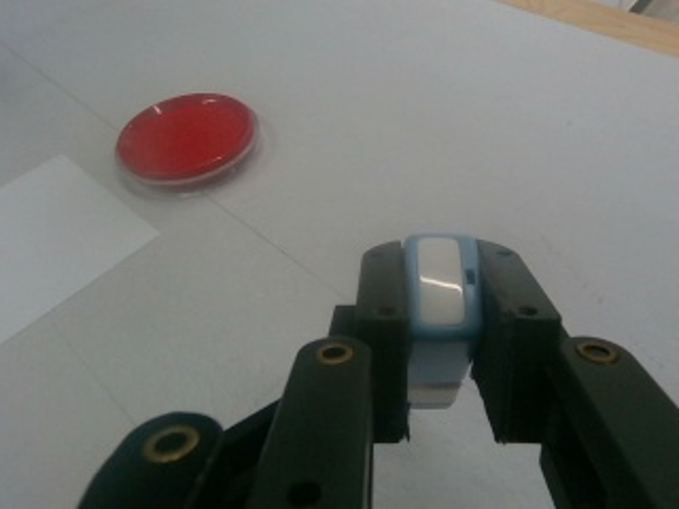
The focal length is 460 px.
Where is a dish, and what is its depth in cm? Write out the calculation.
Pixel: (187, 138)
Edge pixels: (121, 162), (256, 117)
Size in pixels = sqrt((256 - 121)^2 + (162 - 117)^2) = 142 px
Real size: about 7.7 cm
Depth = focal length * real size / size in pixels = 460 * 7.7 / 142 = 24.9 cm
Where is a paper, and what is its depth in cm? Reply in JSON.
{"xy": [22, 249], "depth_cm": 22.9}
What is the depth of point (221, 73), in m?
0.329
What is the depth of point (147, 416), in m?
0.175
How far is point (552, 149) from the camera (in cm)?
26.7
